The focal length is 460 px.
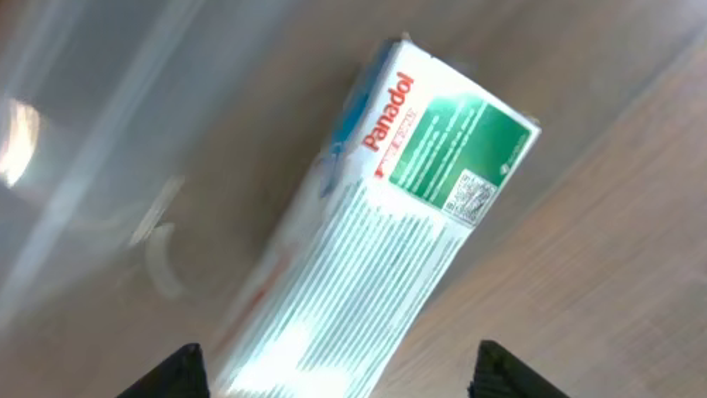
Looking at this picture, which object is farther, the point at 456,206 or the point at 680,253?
the point at 680,253

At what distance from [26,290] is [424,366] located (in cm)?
17.8

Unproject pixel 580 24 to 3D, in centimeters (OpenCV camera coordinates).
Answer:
(7.5, -5.7, 15.1)

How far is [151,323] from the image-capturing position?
0.198 metres

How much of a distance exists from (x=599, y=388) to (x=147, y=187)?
0.661 feet

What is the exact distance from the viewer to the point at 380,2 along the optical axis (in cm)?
15.4

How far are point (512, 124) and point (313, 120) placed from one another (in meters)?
0.070

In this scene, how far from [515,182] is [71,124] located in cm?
17.1

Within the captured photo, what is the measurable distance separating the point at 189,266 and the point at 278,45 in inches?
3.76

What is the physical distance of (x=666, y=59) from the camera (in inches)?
6.01

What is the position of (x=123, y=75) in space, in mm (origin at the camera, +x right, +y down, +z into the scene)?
(-86, -46, 169)

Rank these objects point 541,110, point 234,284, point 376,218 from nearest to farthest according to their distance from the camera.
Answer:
point 376,218 < point 541,110 < point 234,284

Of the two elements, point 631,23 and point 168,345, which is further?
point 168,345

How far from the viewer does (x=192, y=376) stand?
8.5 cm

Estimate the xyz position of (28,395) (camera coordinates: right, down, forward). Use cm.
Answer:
(-15.7, 9.6, 21.6)

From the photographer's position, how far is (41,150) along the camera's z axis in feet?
0.593

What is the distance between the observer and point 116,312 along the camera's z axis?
0.651 ft

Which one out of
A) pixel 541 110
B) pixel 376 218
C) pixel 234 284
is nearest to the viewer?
pixel 376 218

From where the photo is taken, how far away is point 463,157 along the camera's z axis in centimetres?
12.9

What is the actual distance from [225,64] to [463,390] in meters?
0.162

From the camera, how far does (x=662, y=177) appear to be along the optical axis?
0.163m

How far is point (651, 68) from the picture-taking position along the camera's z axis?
6.04 inches
